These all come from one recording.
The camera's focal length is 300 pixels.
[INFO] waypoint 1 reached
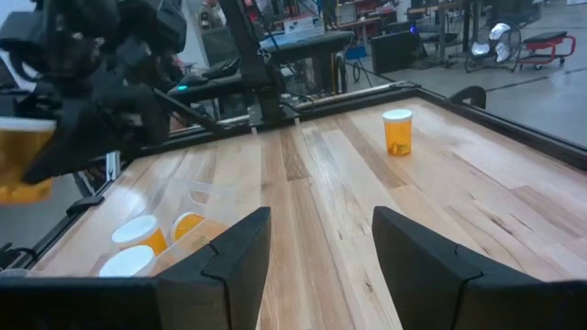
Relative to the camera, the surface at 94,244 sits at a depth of 0.430 m.
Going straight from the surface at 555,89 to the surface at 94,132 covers 3.804 m.
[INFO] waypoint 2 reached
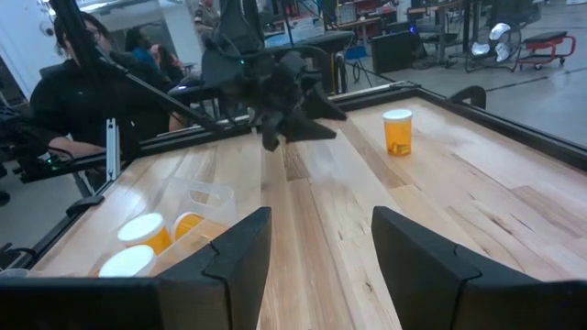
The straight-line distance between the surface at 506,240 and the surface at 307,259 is 0.200 m.
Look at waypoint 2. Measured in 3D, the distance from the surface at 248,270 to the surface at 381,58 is 4.328 m.
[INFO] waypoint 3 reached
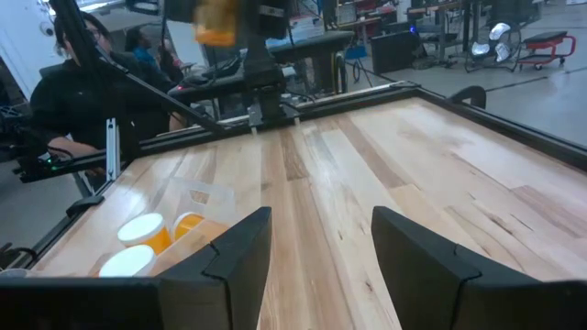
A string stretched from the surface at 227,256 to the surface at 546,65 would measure 4.698 m.
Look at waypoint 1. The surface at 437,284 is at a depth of 0.066 m.
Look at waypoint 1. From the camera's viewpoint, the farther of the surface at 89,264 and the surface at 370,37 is the surface at 370,37.
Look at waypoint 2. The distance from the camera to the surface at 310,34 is 1.256 m.
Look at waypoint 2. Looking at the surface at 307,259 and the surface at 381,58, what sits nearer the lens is the surface at 307,259.
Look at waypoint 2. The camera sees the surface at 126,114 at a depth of 0.707 m.
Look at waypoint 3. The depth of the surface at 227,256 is 0.067 m.
